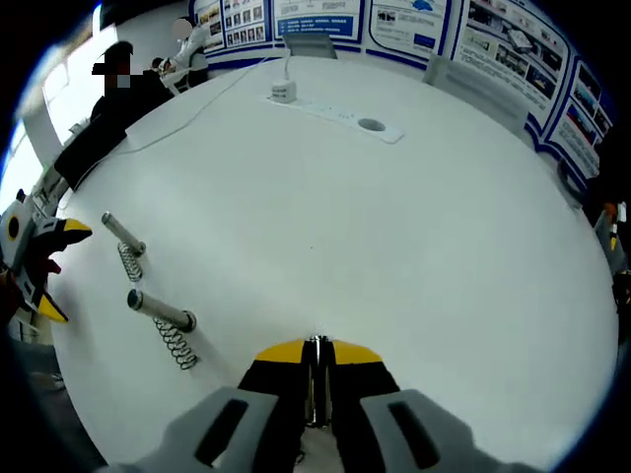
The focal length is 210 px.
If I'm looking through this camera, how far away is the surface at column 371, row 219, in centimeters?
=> 17.1 cm
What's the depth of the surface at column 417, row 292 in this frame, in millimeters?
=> 138 mm
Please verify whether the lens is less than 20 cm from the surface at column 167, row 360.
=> yes
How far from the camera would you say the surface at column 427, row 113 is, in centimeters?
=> 32.0 cm
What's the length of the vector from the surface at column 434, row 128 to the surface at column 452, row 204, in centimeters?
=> 19.6 cm
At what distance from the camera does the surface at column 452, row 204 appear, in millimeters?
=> 185 mm
